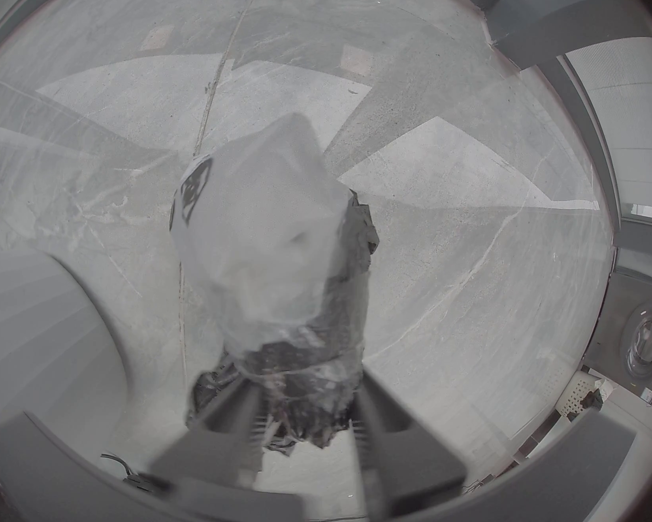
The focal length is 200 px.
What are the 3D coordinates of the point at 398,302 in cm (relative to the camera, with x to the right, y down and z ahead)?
(7.2, 4.1, 20.0)

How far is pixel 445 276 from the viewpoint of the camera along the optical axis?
0.205 meters

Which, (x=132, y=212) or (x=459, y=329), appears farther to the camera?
(x=459, y=329)

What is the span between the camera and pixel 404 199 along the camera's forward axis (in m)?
0.182

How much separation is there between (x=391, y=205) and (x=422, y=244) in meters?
0.050

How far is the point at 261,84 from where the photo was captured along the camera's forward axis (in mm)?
164

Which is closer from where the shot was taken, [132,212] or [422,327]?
[132,212]

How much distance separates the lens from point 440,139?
0.592ft

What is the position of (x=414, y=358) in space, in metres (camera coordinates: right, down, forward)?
(0.102, 0.111, 0.216)

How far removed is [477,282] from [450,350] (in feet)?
0.291

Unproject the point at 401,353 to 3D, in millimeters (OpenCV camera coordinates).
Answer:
(83, 100, 211)

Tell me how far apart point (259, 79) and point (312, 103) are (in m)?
0.067

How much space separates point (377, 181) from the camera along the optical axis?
17.6 centimetres

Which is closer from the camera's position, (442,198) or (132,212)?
(132,212)

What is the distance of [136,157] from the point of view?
0.441ft

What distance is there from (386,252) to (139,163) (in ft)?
0.828

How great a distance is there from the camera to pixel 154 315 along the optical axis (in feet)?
0.495

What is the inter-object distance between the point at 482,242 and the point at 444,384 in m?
0.186

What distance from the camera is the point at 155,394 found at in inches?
6.24

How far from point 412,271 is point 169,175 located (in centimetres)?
24.7

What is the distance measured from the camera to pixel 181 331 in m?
0.162
